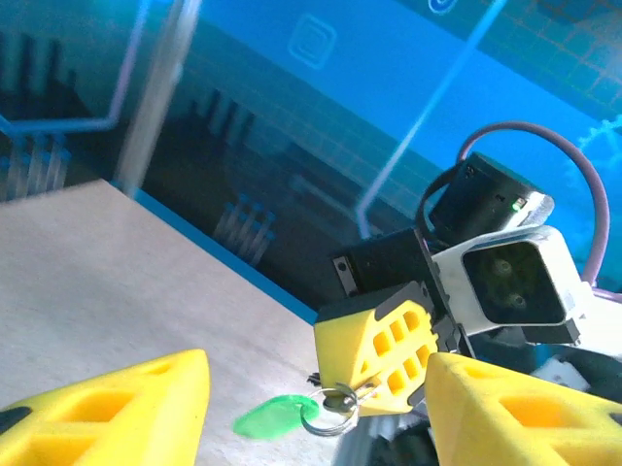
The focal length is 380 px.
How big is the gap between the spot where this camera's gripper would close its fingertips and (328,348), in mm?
84

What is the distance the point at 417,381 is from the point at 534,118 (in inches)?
23.62

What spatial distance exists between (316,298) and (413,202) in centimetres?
30.6

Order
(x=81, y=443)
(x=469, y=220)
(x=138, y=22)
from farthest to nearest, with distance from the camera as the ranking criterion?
(x=138, y=22), (x=469, y=220), (x=81, y=443)

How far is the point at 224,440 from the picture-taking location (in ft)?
1.682

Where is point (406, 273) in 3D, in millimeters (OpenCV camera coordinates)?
(54, 23, 214)

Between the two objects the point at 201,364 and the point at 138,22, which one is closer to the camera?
the point at 201,364

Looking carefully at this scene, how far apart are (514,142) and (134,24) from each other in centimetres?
69.8

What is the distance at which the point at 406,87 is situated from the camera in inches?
26.05

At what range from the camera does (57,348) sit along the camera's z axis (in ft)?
1.644

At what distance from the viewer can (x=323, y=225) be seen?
2.604 feet

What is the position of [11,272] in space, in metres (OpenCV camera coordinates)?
(-0.445, 0.059, 0.555)

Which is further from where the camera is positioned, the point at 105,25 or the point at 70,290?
the point at 105,25

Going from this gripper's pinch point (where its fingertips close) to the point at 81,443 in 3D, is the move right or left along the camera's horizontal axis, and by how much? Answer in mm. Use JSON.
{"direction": "left", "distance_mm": 37}

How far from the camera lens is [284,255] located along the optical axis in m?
0.845

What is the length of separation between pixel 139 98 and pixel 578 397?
0.889 metres

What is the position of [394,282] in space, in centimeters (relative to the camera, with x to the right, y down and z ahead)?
(4.8, 2.9, 22.0)

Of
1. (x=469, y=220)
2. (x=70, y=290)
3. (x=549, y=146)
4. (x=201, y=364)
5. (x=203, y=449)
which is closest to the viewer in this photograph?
(x=201, y=364)

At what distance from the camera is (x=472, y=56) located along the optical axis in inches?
24.26

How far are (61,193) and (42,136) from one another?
13.8cm

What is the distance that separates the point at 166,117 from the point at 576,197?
81.7cm

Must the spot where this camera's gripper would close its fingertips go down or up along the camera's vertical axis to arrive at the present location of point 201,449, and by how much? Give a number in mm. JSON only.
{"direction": "down", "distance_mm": 248}

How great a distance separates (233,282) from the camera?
30.98 inches

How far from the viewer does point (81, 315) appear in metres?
0.557

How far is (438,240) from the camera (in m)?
0.275

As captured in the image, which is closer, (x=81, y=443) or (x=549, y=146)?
(x=81, y=443)

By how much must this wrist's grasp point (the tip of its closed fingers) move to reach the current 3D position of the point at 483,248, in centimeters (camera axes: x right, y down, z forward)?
(8.3, -2.7, 9.2)
